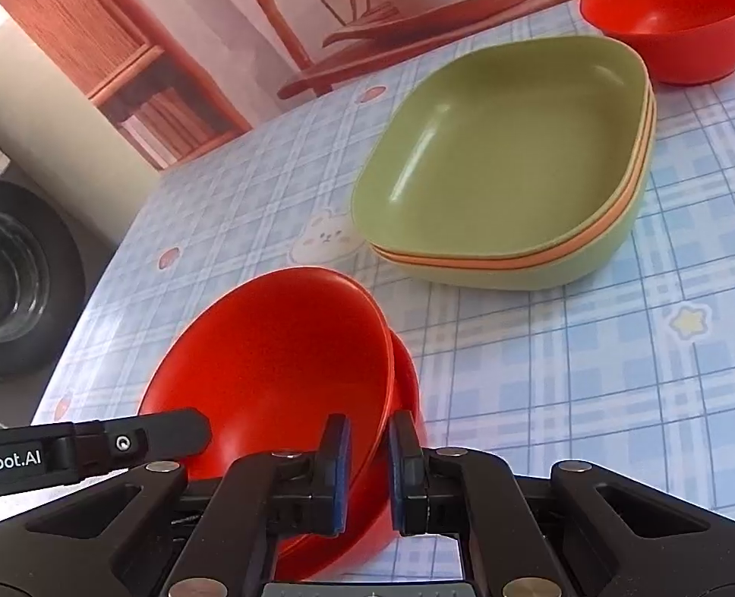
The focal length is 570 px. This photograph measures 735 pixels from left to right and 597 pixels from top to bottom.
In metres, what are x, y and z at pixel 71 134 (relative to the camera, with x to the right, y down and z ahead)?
(-0.718, -0.397, 1.203)

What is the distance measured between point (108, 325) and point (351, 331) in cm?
35.8

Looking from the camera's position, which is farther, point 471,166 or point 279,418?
point 471,166

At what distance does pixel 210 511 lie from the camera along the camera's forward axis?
2.95 inches

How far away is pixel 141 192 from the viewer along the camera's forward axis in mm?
1330

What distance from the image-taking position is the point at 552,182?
10.23 inches

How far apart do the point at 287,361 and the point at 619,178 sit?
0.528 ft

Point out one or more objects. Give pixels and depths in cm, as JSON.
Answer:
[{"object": "small red bowl", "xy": [678, 10], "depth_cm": 28.3}]

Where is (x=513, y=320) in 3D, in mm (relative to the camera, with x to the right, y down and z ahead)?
(64, 10, 244)

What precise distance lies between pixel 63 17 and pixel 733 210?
0.772 meters

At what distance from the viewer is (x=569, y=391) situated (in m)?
0.207

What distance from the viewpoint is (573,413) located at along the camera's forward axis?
0.659ft

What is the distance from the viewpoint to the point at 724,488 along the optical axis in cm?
15.1

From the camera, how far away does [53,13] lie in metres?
0.606

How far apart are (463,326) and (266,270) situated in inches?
6.63

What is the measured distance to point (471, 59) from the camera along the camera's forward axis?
0.301 metres

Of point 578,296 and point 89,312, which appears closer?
point 578,296

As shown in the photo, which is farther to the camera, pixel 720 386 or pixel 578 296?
pixel 578 296
